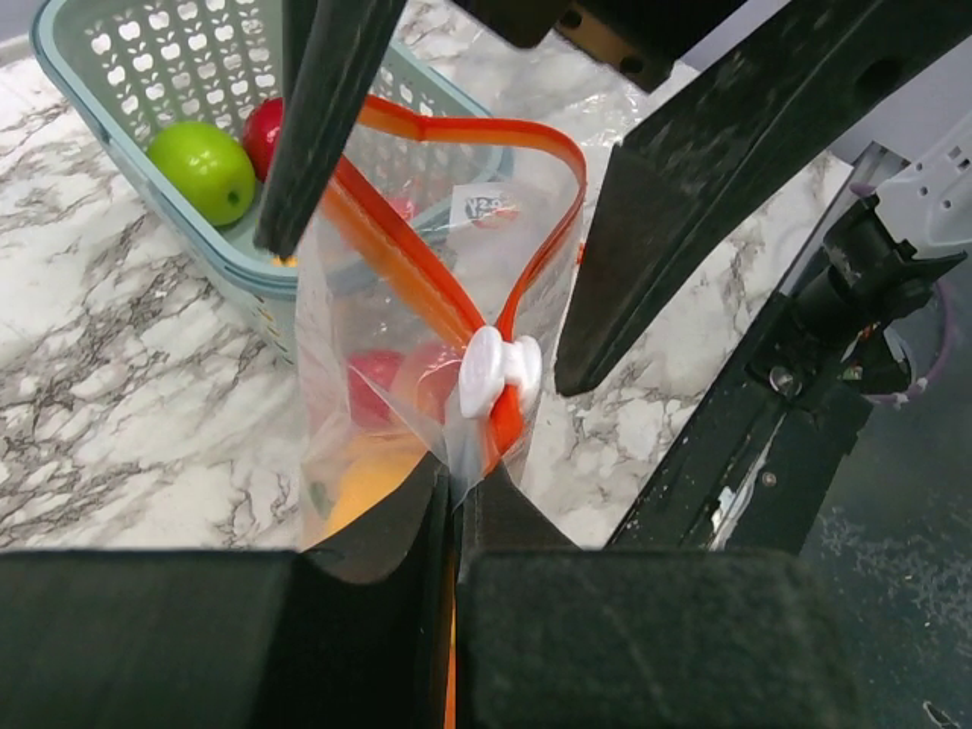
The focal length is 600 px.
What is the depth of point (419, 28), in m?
0.685
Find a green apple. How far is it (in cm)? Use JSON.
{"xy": [207, 166], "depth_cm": 45.1}
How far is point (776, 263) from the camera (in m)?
0.605
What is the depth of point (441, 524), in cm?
9.2
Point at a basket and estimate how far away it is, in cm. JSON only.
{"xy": [149, 64], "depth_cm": 43.0}
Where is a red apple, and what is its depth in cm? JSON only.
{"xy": [261, 129], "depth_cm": 48.4}
